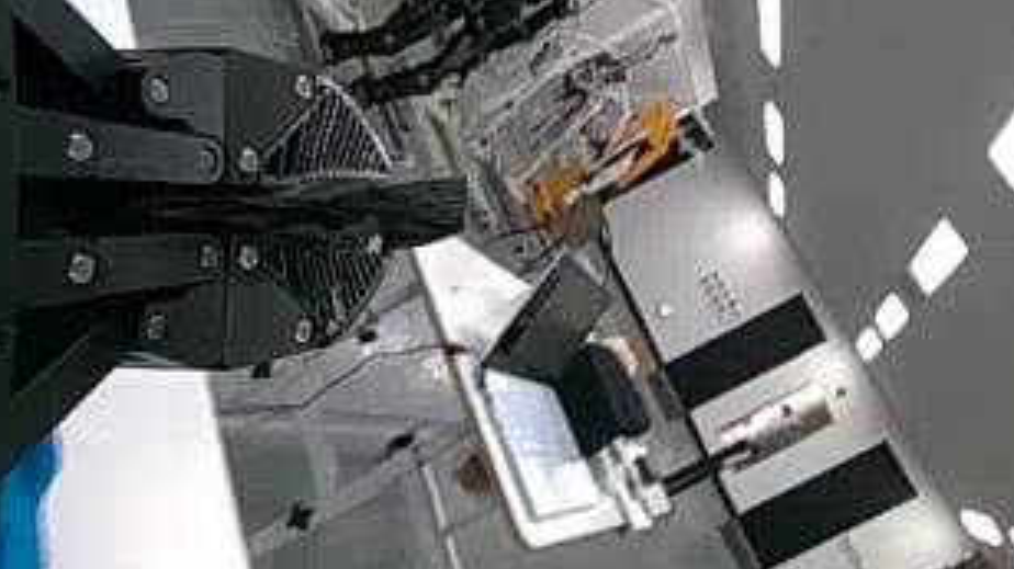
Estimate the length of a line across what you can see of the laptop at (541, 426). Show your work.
True size ≈ 37.4 cm
Edge pixels: (535, 514), (552, 268)
Size in the image = √((552 - 535)² + (514 - 268)²) = 247 px
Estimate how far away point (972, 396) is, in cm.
581.4
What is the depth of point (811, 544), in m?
8.331
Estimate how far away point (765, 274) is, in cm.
854.4
